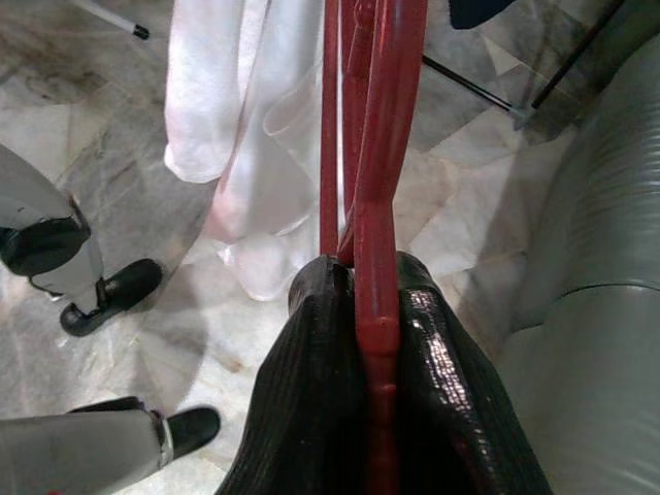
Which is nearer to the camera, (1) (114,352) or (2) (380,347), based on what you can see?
(2) (380,347)

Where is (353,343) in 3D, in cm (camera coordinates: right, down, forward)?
(0.3, 1.5, 6.3)

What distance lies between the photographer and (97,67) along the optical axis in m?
0.94

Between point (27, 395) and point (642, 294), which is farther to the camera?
point (27, 395)

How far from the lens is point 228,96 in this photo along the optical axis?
0.27 m

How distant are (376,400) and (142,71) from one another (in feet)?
3.55

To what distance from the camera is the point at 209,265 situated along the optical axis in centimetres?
82.2

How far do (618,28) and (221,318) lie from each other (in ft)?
3.63

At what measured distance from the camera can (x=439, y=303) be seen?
6.7 centimetres

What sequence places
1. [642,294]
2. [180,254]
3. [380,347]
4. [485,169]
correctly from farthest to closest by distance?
[485,169], [180,254], [642,294], [380,347]

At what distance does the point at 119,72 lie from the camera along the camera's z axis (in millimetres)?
940

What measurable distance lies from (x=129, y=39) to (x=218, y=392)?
0.83 metres

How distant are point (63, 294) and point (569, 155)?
965 millimetres

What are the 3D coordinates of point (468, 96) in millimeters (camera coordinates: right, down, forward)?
(355, -396, 1073)

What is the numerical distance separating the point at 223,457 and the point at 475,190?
0.78m

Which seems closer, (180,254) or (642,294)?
(642,294)

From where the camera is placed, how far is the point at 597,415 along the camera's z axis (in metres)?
0.46

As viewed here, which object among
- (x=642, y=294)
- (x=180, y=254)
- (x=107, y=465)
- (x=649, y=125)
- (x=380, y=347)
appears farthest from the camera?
(x=180, y=254)

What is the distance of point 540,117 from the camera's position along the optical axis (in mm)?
1088

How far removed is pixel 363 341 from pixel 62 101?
1082 mm

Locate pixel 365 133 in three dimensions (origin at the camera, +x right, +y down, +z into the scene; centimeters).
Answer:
(0.5, -1.8, 6.7)

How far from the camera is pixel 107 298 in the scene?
723 mm

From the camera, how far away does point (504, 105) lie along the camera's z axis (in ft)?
3.48
